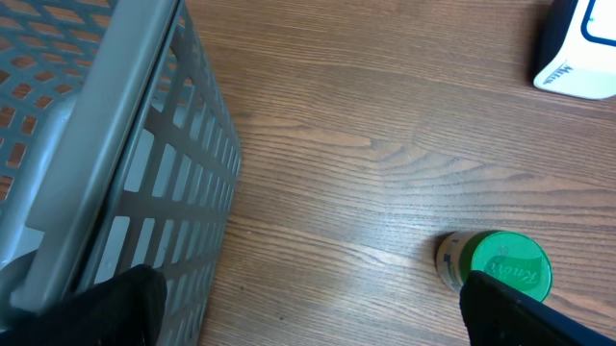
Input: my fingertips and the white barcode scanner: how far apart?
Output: 387 millimetres
